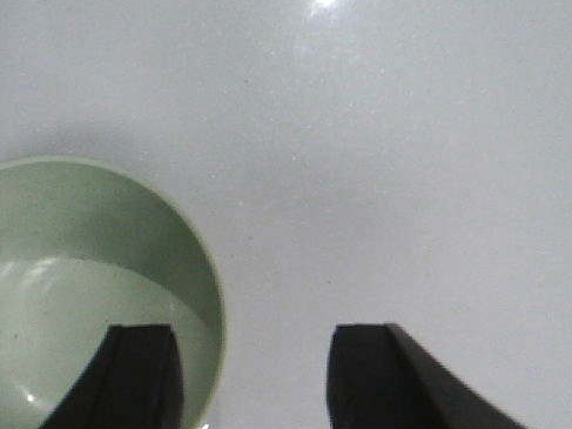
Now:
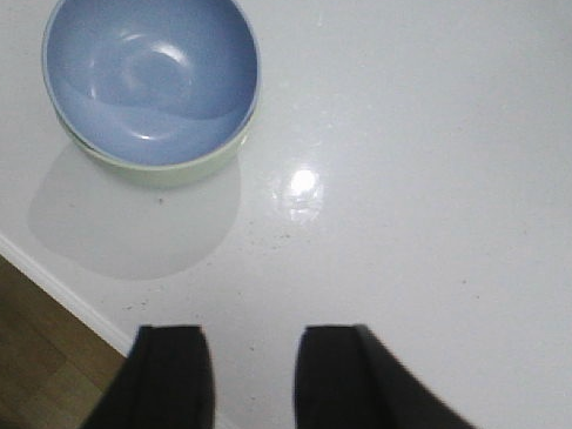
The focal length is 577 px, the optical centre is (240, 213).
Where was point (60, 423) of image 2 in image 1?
hidden
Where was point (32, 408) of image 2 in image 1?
hidden
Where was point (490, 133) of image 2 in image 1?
out of view
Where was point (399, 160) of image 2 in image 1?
[494, 299]
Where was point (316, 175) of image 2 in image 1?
hidden
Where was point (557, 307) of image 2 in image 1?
out of view
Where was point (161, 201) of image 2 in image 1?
out of view
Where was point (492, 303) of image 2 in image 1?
out of view
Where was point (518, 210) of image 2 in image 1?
out of view
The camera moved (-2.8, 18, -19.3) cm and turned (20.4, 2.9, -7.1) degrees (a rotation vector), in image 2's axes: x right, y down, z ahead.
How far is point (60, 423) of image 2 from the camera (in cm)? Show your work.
In image 1: hidden, so can't triangulate
Estimated depth ≈ 102.8 cm
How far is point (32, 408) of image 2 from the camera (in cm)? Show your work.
In image 1: hidden, so can't triangulate
Estimated depth ≈ 103.7 cm
